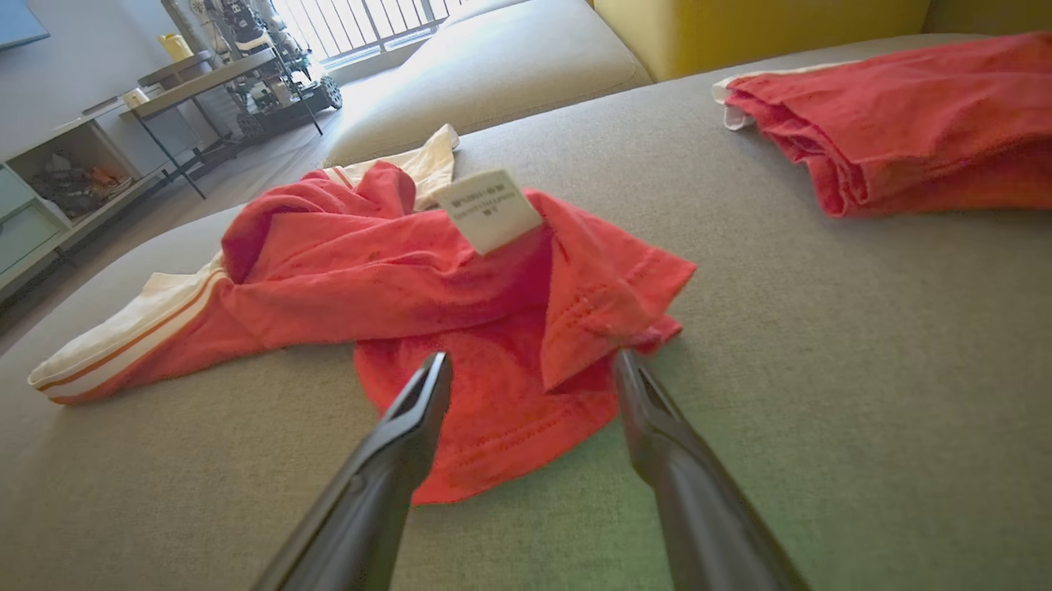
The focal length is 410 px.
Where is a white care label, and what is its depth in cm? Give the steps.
Position in the image: (488, 209)
Edge pixels: (464, 177), (510, 241)
Size in the image = sqrt((510 - 464)^2 + (241 - 177)^2) = 79 px
Physical size ≈ 2.7 cm
Distance = focal length * physical size / size in the image = 410 * 2.7 / 79 = 14.0 cm
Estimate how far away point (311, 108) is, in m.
2.695
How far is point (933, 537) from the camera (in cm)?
11.3
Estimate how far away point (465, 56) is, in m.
0.864
